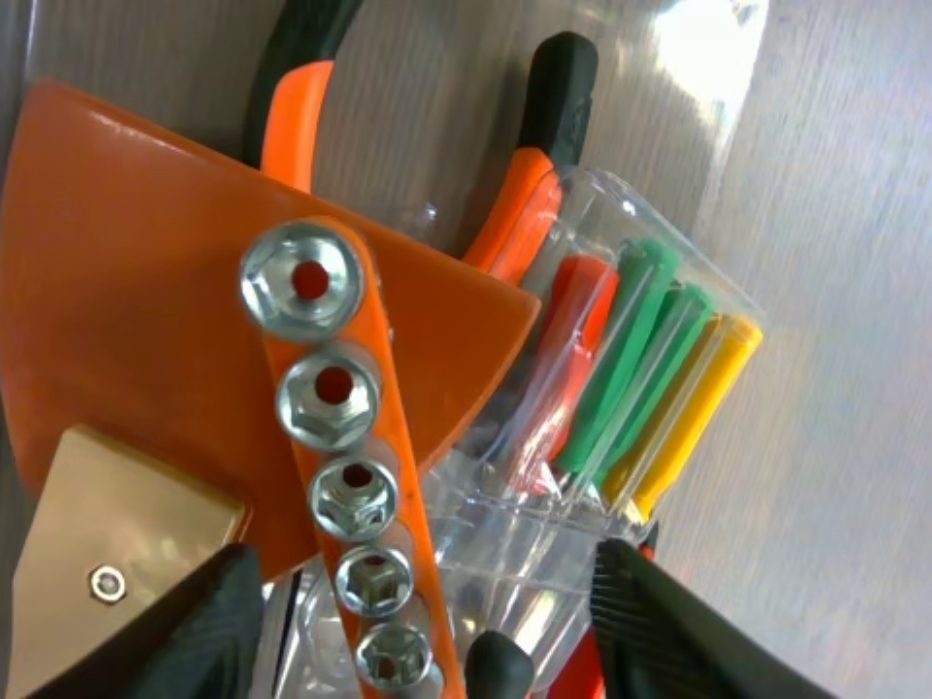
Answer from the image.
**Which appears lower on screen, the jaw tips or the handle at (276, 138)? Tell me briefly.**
The jaw tips are lower in the frame.

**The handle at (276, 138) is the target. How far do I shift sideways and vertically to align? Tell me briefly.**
Jog 2.7 cm to the left and 5.7 cm up.

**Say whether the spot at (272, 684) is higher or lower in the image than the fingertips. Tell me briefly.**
In the image, the spot at (272, 684) appears lower than the fingertips.

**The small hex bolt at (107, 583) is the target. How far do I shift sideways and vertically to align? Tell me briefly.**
Jog 5.5 cm to the left and 1.2 cm down.

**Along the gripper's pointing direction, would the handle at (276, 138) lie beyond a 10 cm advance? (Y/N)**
N.

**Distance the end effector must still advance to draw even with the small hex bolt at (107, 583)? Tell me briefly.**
0.9 cm.

